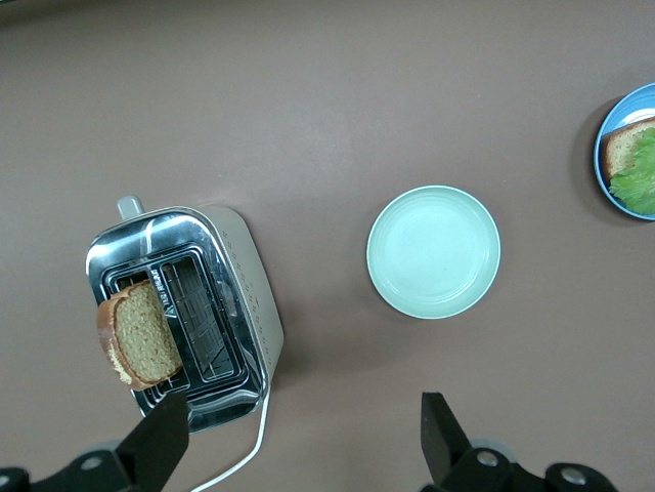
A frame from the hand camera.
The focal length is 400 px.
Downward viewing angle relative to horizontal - 84 deg
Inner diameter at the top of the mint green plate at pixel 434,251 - 18.5 centimeters
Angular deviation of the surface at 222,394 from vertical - 85 deg
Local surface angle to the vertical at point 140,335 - 11 deg
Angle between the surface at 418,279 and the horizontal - 1 deg
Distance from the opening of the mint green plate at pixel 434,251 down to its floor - 1.3 centimeters
